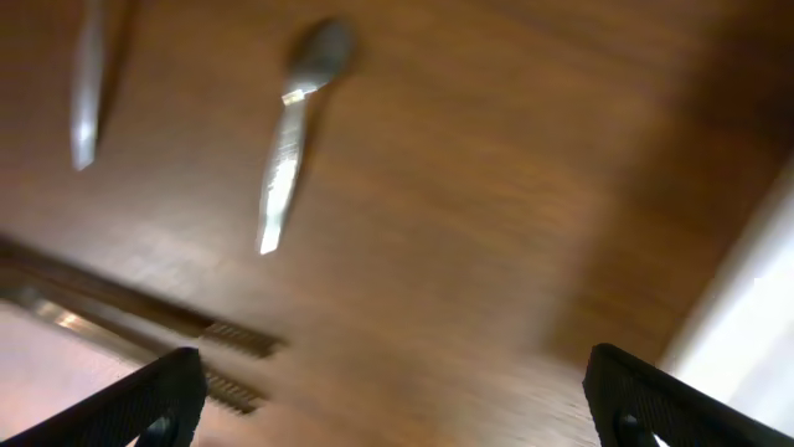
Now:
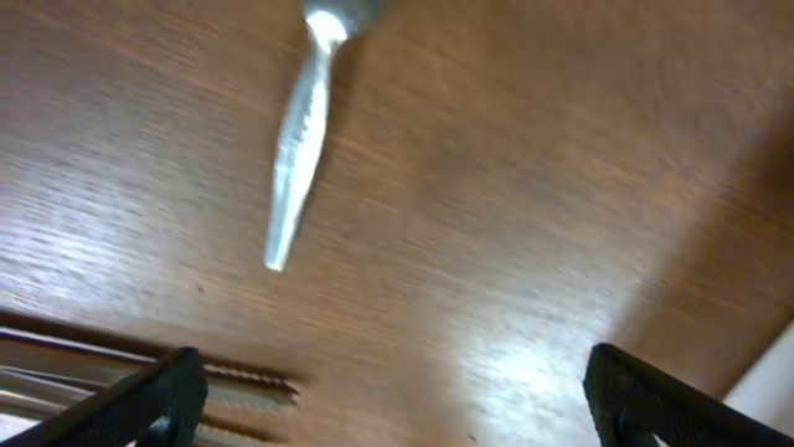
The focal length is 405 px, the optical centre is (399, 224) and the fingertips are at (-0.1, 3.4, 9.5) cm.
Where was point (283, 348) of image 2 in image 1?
[272, 314]
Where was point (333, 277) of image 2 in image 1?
[308, 262]
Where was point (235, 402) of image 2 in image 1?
[232, 358]
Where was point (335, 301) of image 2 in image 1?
[310, 280]
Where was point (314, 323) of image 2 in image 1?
[297, 297]
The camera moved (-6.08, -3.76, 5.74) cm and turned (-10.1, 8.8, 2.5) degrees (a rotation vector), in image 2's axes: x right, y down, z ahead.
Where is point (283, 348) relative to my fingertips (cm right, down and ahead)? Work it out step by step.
Same point in image 1: (272, 314)
Lens distortion: small
With the camera's turn undone = (272, 314) rotated by (10.1, -8.8, -2.5) degrees = (207, 251)
Parallax in y = 251 − 348 = -97 px
Pixels from centre = 251 − 224 = 27 px
Depth = (focal length × move down − pixels from centre × move ahead) ÷ parallax = (405 × (-3.76) − 27 × 5.74) ÷ (-97) = (-1522.8 − 154.98) ÷ (-97) = -1677.78 ÷ (-97) = 17.3 cm
Right of the camera = (x − centre x) × depth ÷ focal length = (283 − 399) × 17.3 ÷ 405 = -5.0 cm
Down from the camera = (y − centre y) × depth ÷ focal length = (348 − 224) × 17.3 ÷ 405 = 5.3 cm
From the fingertips = (right, down, depth) − fingertips = (-5.0, 5.3, 17.3) − (-0.1, 3.4, 9.5) = (-4.9, 1.9, 7.8) cm
Between the fingers? no
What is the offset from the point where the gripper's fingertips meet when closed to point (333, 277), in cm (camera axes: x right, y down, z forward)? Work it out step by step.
Same point in image 1: (308, 262)
Lens distortion: small
With the camera's turn undone = (308, 262) rotated by (10.1, -8.8, -2.5) degrees = (240, 196)
Parallax in x = 240 − 333 = -93 px
Pixels from centre = 240 − 399 = -159 px
Depth = (focal length × move right − pixels from centre × move ahead) ÷ parallax = (405 × (-6.08) − (-159) × 5.74) ÷ (-93) = (-2462.4 − (-912.66)) ÷ (-93) = -1549.74 ÷ (-93) = 16.7 cm
Right of the camera = (x − centre x) × depth ÷ focal length = (333 − 399) × 16.7 ÷ 405 = -2.7 cm
Down from the camera = (y − centre y) × depth ÷ focal length = (277 − 224) × 16.7 ÷ 405 = 2.2 cm
From the fingertips = (right, down, depth) − fingertips = (-2.7, 2.2, 16.7) − (-0.1, 3.4, 9.5) = (-2.6, -1.2, 7.2) cm
Between the fingers? no
